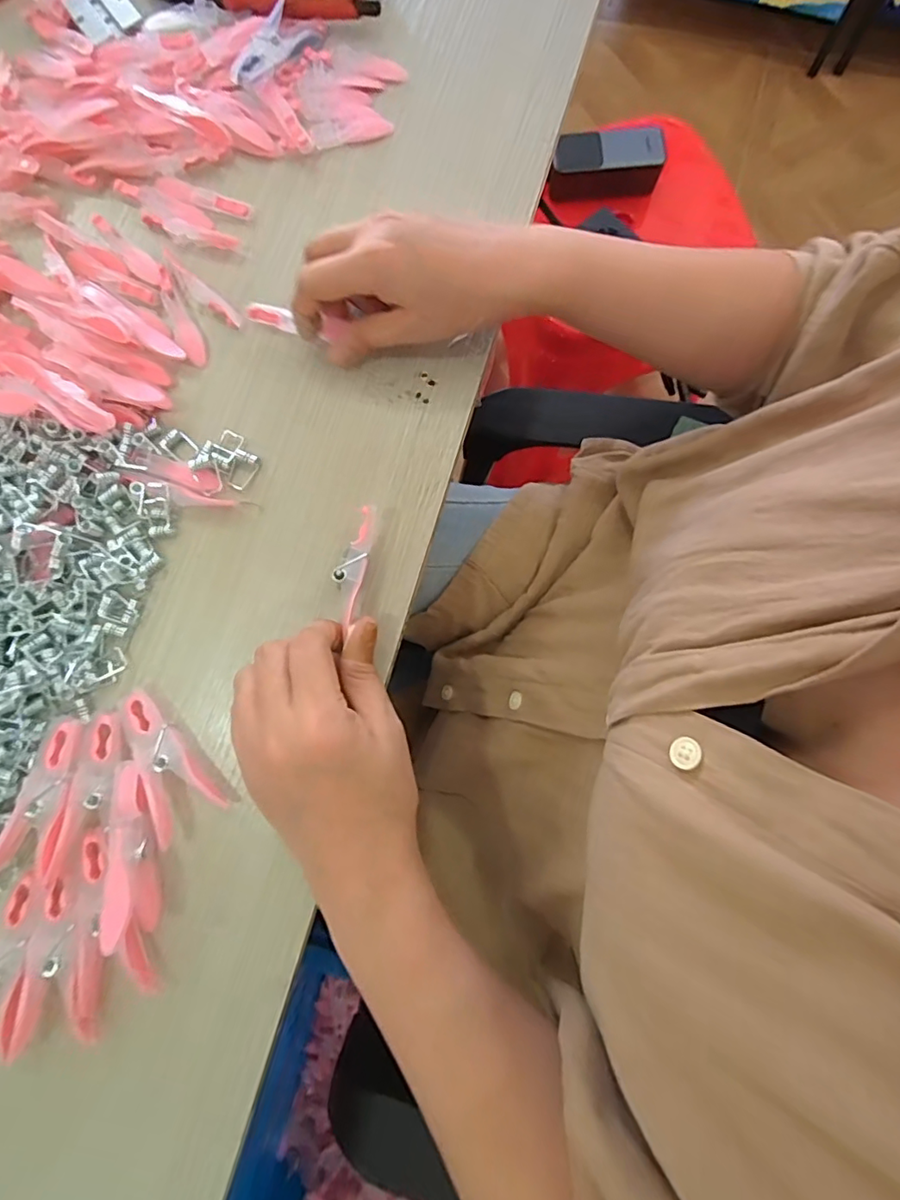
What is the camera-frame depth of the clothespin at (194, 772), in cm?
28.2
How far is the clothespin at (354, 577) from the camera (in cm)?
28.6
